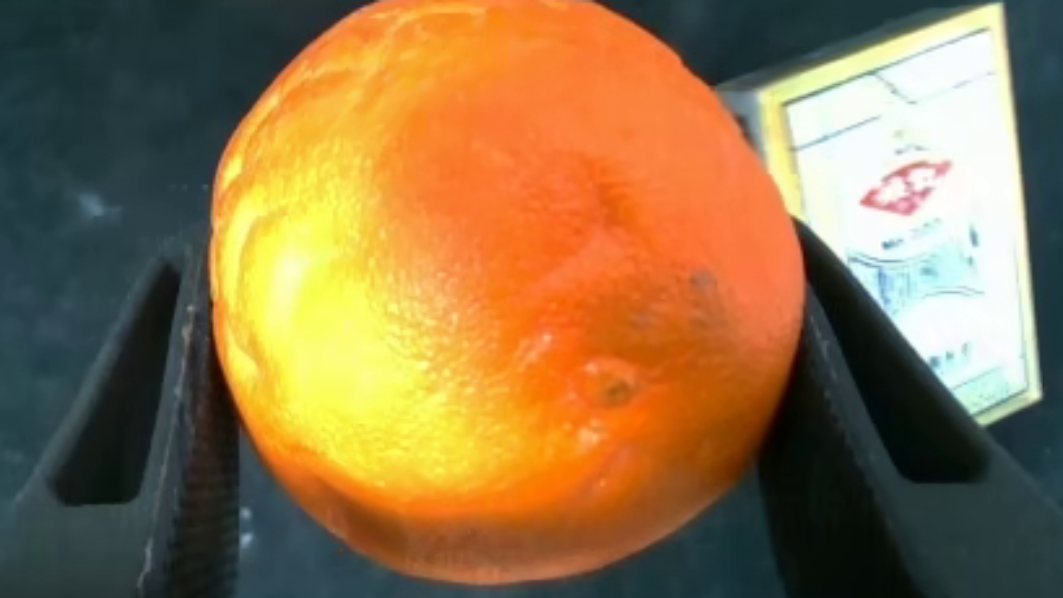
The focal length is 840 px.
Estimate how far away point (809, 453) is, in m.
0.089
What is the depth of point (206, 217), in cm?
15.6
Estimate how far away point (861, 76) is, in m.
0.170
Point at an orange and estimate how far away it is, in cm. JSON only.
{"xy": [510, 258], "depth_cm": 7.7}
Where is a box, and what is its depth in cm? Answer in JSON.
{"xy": [879, 120], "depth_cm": 17.3}
